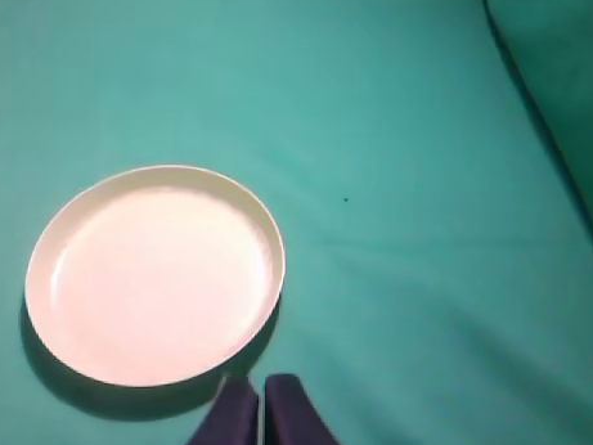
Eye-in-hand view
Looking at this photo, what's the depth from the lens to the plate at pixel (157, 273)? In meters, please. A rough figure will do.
0.47 m
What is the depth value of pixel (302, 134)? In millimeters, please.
554 mm
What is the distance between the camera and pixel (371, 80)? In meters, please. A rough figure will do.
0.59 m
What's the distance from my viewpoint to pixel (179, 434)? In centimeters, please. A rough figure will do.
40 cm
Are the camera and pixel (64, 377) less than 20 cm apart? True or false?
false
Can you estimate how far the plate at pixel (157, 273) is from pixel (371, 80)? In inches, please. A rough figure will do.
11 in
